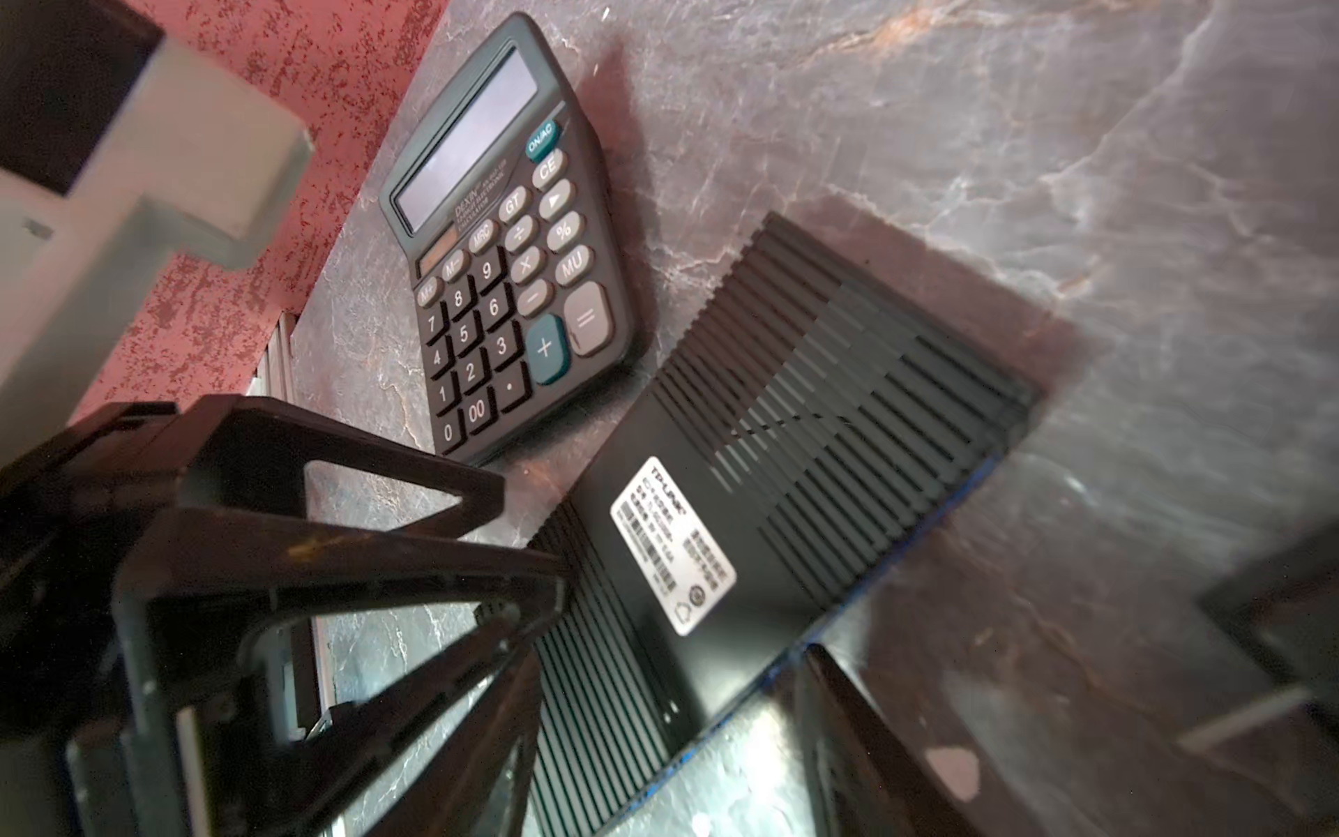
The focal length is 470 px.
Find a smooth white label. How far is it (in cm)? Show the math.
Location: (673, 543)
Edges: (626, 486), (711, 608)
Span in pixels = sqrt((711 - 626)^2 + (608 - 486)^2) = 149 px
True span ≈ 3.5 cm
Depth = focal length * true span / span in pixels = 470 * 3.5 / 149 = 11.0 cm
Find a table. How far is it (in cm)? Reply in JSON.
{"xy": [1013, 144], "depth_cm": 10.8}
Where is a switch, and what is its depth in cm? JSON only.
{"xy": [833, 463], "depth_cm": 9.2}
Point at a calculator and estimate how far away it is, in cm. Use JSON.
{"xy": [508, 240], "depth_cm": 19.0}
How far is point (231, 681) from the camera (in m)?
0.075
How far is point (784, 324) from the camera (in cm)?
10.4
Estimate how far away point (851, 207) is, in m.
0.129
